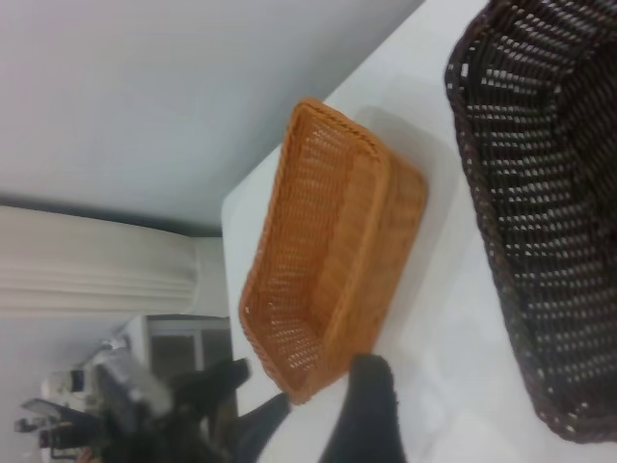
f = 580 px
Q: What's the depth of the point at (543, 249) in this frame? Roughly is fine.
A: 40 cm
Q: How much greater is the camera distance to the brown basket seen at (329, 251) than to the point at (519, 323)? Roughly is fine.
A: 33 cm
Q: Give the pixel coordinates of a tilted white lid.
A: not found
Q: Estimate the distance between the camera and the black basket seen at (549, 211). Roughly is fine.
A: 41 cm
